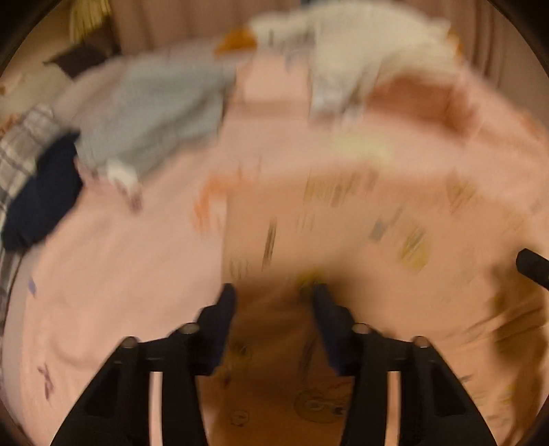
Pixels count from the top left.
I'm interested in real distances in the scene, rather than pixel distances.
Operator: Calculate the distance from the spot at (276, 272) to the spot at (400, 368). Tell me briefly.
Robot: Close to 104 mm.
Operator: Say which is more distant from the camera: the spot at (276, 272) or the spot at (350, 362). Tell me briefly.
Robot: The spot at (276, 272) sits farther back.
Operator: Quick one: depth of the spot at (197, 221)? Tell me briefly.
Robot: 181 mm, roughly.
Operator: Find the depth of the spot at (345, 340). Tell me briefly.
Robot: Close to 73 mm.
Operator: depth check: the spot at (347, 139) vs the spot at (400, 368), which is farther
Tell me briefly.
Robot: The farther one is the spot at (347, 139).
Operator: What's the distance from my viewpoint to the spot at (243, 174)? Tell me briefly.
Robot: 190 mm from the camera.
